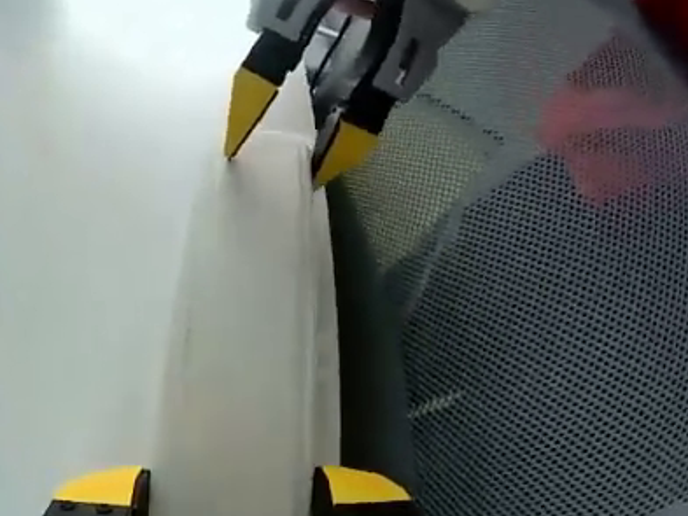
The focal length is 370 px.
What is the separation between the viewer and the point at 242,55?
11.10 inches

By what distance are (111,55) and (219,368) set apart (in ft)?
0.85

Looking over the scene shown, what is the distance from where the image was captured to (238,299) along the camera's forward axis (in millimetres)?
135

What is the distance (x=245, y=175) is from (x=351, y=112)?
0.204 feet

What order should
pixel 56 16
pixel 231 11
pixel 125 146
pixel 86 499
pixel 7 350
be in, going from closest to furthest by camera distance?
1. pixel 86 499
2. pixel 7 350
3. pixel 125 146
4. pixel 56 16
5. pixel 231 11

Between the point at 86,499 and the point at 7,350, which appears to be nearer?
the point at 86,499

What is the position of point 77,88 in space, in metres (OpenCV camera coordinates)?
(-0.165, -0.122, 0.181)

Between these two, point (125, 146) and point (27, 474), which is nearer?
point (27, 474)

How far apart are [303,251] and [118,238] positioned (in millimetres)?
82

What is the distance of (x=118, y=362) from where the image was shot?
112 mm

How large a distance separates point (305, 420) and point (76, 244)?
4.72 inches

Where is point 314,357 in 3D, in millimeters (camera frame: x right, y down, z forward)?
(-10, 36, 133)

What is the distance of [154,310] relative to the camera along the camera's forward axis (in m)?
0.13

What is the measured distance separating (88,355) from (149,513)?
0.206 ft

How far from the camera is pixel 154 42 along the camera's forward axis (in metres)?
0.25

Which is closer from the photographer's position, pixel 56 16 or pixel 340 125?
pixel 340 125

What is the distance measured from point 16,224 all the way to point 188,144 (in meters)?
0.10

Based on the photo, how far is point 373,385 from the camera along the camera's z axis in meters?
0.22

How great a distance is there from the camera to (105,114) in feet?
0.58

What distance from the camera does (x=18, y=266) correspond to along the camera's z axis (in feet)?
0.36

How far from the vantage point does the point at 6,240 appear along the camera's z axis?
0.364 ft

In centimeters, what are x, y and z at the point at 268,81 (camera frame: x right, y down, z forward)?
(-3.0, -8.3, 15.7)

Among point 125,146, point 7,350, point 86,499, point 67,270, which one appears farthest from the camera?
point 125,146
